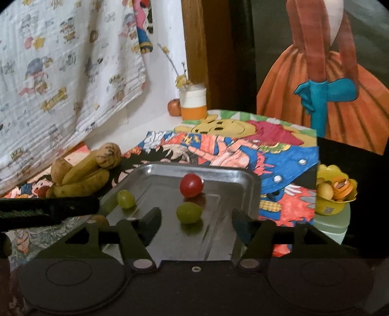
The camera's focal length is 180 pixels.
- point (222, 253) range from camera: 161 mm
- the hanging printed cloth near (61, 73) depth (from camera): 273 mm
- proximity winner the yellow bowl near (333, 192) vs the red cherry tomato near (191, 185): The red cherry tomato
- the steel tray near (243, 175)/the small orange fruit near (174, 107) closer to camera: The steel tray
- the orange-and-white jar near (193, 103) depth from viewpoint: 495 mm
